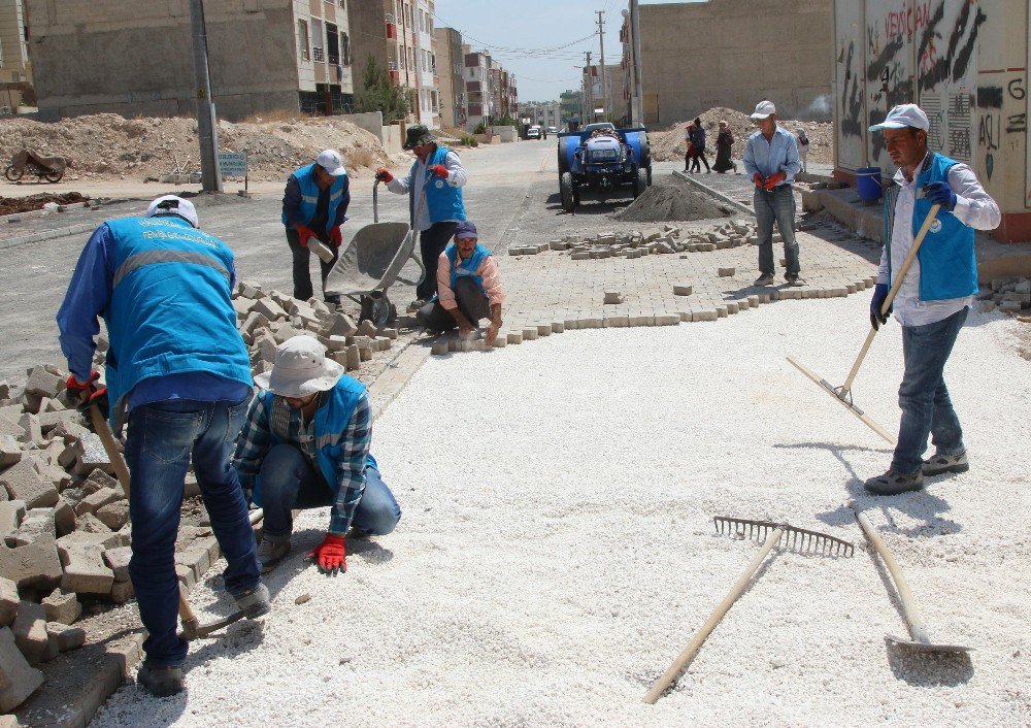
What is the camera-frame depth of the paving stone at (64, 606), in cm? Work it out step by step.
Edges: (41, 604), (81, 604)
Actual size across the view ≈ 14.9 cm
Apparent size = 81 - 41 = 40 px
Focal length ≈ 1020 px
Depth = focal length · actual size / apparent size = 1020 · 14.9 / 40 = 379.9 cm
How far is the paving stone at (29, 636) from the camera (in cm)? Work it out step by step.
Edges: (25, 601), (33, 664)
Actual size across the view ≈ 21.8 cm
Apparent size = √((33 - 25)² + (664 - 601)²) = 64 px
Depth = focal length · actual size / apparent size = 1020 · 21.8 / 64 = 347.4 cm
